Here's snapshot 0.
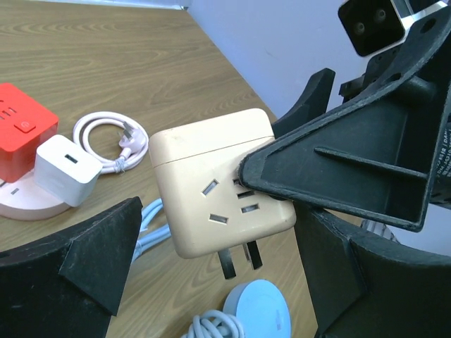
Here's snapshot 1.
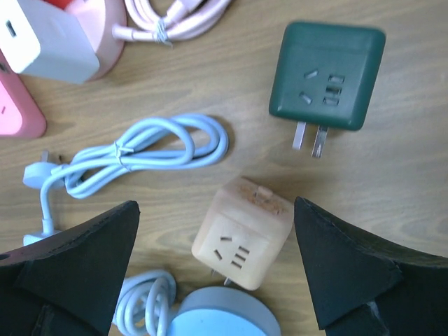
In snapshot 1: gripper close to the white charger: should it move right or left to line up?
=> left
